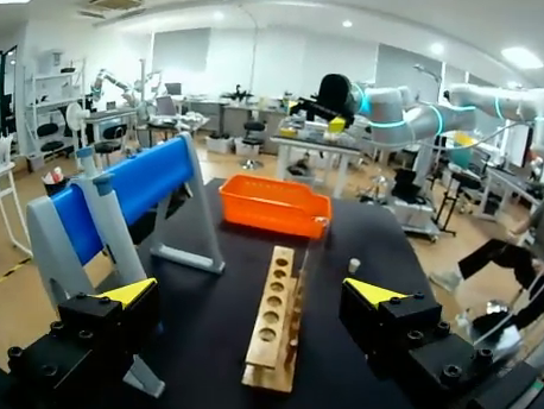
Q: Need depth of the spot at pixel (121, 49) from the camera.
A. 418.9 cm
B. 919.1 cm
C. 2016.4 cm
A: A.
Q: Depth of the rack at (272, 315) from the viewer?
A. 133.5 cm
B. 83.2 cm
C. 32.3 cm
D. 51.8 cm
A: C.
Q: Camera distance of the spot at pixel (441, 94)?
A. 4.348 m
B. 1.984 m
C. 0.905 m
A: A.
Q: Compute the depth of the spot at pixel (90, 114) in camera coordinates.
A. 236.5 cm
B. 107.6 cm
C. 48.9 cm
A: A.
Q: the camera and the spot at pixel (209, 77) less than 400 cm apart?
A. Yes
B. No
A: B.
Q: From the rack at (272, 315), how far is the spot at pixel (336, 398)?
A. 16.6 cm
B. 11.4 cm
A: A.
